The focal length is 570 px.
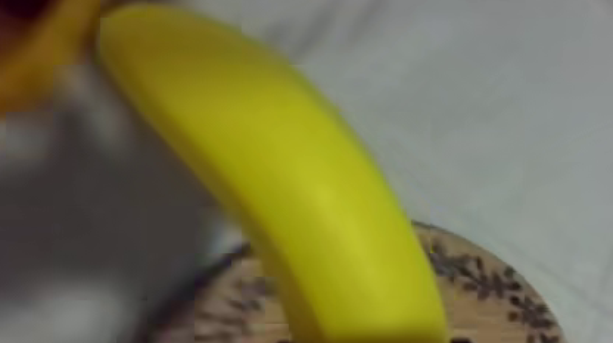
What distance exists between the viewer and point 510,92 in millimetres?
382

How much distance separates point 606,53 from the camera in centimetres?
42.0

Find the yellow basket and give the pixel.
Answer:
(11, 62)

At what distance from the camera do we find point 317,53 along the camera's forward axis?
340mm

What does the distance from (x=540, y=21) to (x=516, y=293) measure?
8.19 inches

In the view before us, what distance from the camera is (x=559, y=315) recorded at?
0.37 metres

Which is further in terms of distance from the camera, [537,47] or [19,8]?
[537,47]

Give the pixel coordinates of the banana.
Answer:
[305,248]

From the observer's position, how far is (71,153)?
0.29 meters

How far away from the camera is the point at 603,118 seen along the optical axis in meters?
0.41

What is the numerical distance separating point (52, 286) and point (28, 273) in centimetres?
1.5

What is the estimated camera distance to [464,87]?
1.215ft

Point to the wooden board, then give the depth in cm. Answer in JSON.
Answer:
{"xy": [515, 323], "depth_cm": 34.2}

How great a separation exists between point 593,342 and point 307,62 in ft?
0.95

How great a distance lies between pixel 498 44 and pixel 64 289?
32.6cm

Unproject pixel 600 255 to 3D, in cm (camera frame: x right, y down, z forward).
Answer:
(22.1, 6.2, 38.6)

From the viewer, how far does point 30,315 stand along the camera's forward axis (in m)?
0.29

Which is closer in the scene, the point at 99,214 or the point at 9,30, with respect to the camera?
the point at 9,30

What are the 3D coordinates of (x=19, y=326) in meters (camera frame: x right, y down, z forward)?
(-0.166, 0.085, 0.287)

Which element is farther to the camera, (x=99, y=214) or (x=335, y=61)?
(x=335, y=61)
